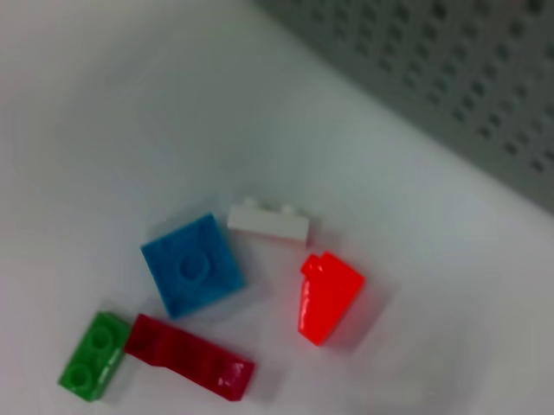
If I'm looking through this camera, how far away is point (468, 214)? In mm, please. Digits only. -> 217
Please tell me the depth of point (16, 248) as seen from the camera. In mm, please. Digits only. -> 223
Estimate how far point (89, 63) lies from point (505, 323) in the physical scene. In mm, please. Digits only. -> 209
